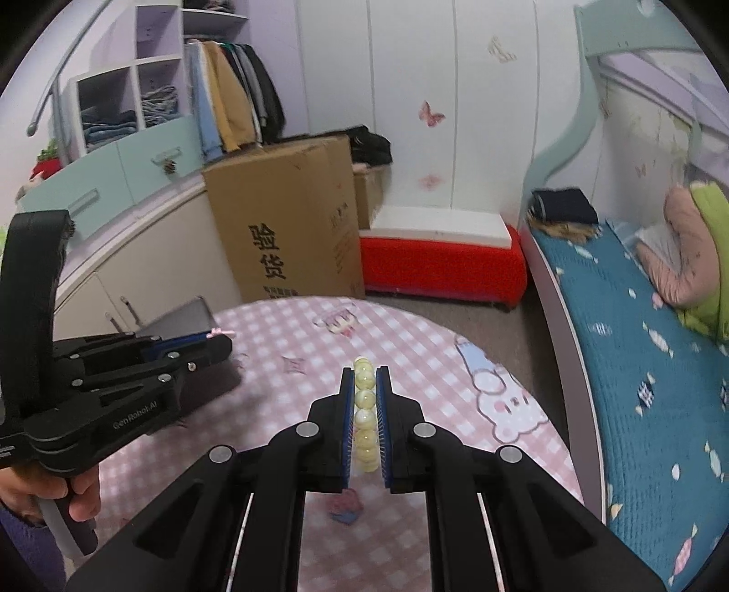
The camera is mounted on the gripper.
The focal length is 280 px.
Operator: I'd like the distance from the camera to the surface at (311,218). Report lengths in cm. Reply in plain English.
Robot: Around 81.2 cm.
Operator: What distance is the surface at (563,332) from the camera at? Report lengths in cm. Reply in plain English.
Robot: Approximately 73.3 cm.
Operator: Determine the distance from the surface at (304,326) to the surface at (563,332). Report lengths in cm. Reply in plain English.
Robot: Looks like 80.6 cm.
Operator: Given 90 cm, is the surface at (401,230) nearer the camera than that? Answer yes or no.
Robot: no
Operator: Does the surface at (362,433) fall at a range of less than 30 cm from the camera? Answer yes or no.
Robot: yes
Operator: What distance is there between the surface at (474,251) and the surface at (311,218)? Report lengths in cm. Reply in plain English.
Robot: Best guess: 69.7 cm.
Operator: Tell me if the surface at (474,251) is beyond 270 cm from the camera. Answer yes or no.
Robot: no
